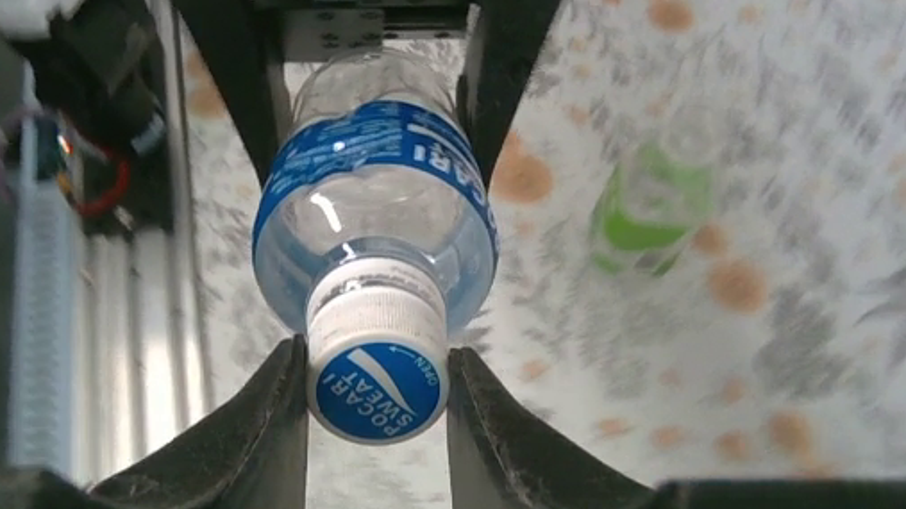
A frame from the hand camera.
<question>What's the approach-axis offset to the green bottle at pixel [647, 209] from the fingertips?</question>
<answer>0.214 m</answer>
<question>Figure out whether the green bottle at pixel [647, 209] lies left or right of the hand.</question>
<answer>right</answer>
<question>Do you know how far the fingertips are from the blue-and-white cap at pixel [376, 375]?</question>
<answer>0.027 m</answer>
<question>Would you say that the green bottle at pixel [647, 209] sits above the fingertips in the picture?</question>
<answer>yes</answer>
